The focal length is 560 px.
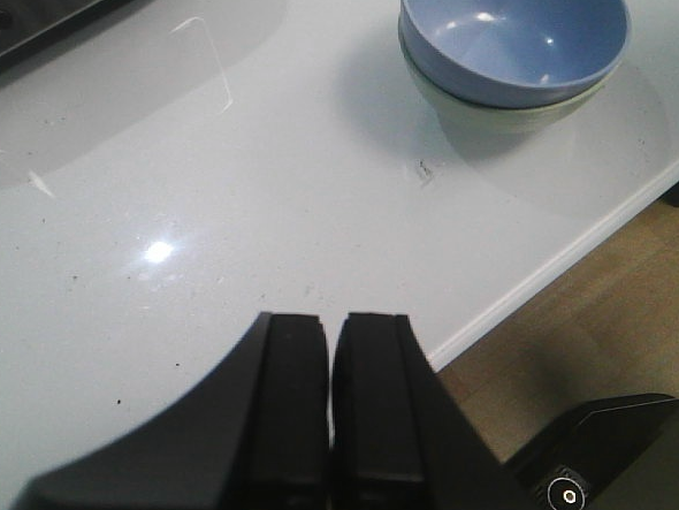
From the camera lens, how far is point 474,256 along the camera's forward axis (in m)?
0.340

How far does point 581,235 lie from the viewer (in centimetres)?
34.0

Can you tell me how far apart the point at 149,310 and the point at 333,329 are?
0.115 metres

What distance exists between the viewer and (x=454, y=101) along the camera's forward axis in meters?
0.314

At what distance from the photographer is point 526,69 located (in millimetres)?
368

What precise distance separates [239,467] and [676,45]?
429 mm

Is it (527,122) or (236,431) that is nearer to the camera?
(236,431)

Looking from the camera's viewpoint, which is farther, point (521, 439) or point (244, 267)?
point (521, 439)

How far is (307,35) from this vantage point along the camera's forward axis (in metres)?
0.419

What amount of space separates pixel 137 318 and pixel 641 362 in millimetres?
940

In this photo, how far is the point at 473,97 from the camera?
12.03 inches

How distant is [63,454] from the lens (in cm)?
32.1

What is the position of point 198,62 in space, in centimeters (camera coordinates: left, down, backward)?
(10.7, -14.5, -42.1)

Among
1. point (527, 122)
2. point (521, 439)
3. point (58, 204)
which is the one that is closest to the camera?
point (527, 122)

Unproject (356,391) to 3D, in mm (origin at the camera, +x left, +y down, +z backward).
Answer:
(-3, 21, -89)

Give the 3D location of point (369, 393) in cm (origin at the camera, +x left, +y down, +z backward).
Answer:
(-0.5, 2.1, -8.9)

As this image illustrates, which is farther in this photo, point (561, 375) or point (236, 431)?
point (561, 375)

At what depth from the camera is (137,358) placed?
1.107 feet

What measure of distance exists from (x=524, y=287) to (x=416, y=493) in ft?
0.908

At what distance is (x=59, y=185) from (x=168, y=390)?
0.559 ft

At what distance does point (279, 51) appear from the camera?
416 millimetres

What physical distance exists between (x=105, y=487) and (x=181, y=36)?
1.412 feet

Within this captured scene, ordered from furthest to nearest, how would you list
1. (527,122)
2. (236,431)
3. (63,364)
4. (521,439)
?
(521,439), (63,364), (527,122), (236,431)
